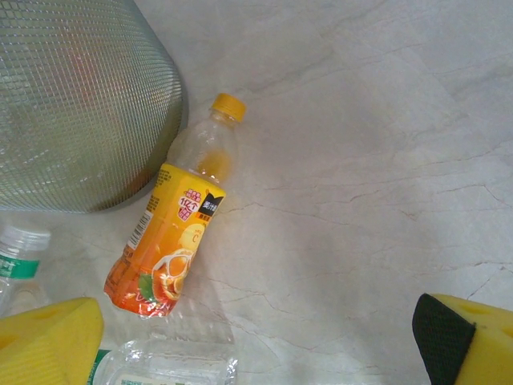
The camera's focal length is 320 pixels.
(1) does the tool need to go right to center on the bin at (80, 104)
(Y/N)
Solution: N
(2) Give the straight-line distance between the orange bottle at (172, 241) and the tool tip. Reply in plain English.
Solution: That's about 181 millimetres.
(3) 200 millimetres forward along the gripper axis — would that still leave it short of the bin at (80, 104)? (Y/N)
Solution: N
